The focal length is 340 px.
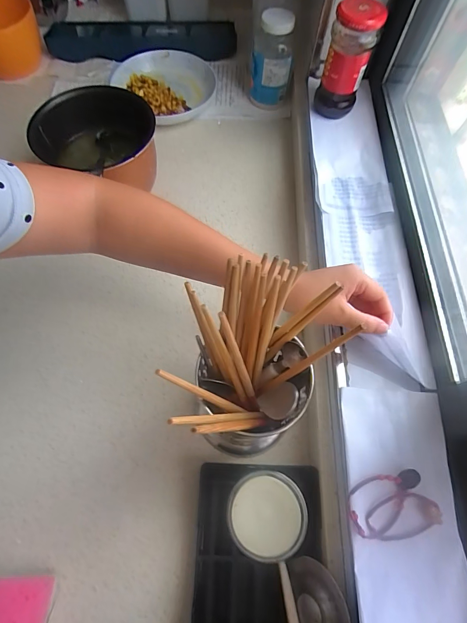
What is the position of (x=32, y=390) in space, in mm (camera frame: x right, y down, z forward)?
(-259, 101, 439)

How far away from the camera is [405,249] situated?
0.438 meters

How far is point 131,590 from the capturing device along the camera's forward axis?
0.360m

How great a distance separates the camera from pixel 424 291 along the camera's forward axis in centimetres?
40.5

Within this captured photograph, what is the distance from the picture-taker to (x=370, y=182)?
497 mm

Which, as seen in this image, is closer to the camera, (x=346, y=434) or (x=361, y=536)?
(x=361, y=536)

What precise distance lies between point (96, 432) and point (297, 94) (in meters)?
0.686

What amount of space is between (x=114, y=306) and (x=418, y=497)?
1.403 feet

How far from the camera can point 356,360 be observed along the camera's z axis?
1.336ft

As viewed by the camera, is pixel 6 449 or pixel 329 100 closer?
pixel 6 449

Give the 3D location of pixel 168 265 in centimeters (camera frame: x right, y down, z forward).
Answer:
(-7.0, -4.9, 36.2)

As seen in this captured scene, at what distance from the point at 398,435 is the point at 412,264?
0.679 feet

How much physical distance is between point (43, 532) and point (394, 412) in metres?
0.406

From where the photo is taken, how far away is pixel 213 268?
0.354 metres

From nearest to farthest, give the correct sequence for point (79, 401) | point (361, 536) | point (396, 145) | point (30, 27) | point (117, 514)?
point (361, 536) → point (117, 514) → point (79, 401) → point (396, 145) → point (30, 27)

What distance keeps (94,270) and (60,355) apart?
0.131m

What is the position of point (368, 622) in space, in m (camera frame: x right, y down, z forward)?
(0.110, 0.255, 0.279)

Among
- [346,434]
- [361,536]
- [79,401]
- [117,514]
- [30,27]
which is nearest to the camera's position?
[361,536]

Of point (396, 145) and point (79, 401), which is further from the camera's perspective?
point (396, 145)

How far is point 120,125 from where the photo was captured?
53.5 centimetres

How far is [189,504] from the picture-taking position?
396 mm

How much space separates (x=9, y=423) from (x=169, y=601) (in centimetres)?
27.5

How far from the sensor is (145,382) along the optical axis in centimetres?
44.3
